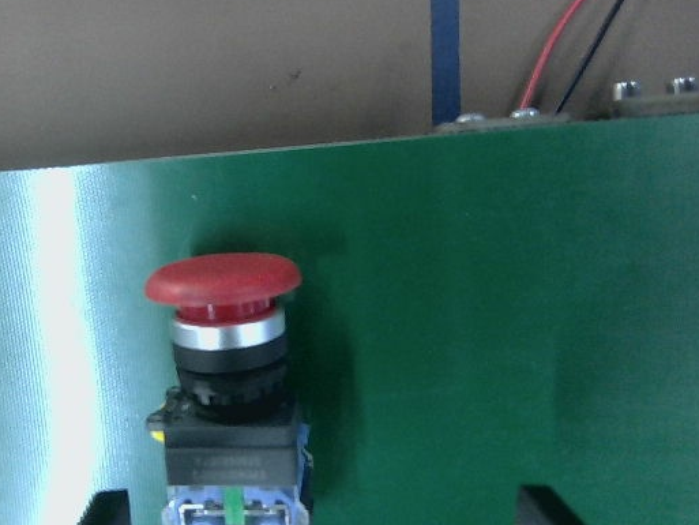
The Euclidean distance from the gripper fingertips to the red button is 2.4 inches.
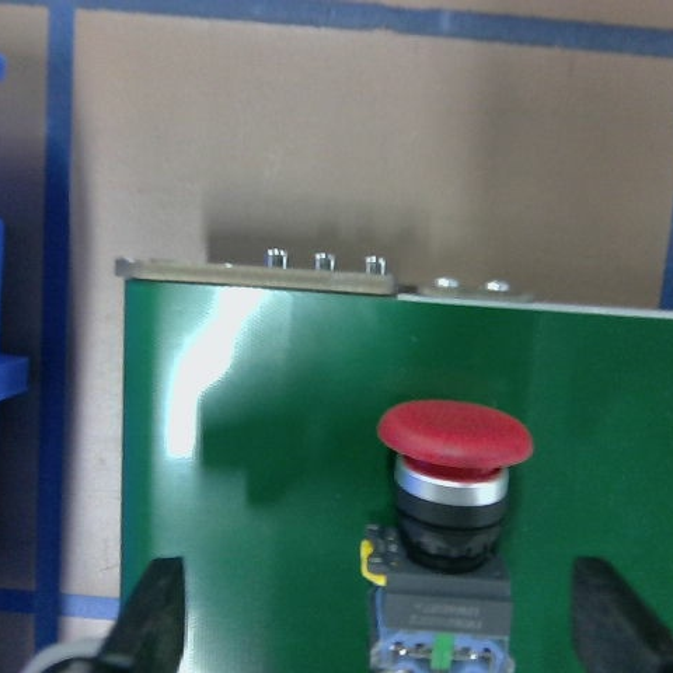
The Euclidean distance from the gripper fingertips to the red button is 1.5 inches.
